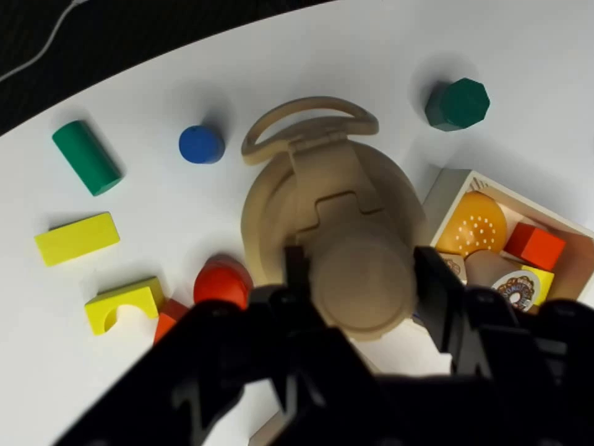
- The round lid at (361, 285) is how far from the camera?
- Depth: 6.2 in.
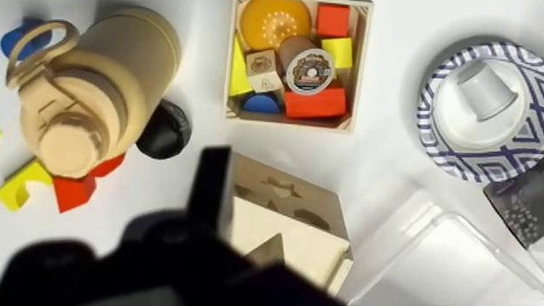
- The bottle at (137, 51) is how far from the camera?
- Depth: 20.6 in.
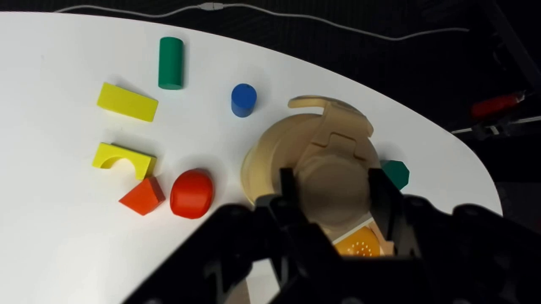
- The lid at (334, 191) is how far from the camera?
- Depth: 6.1 in.
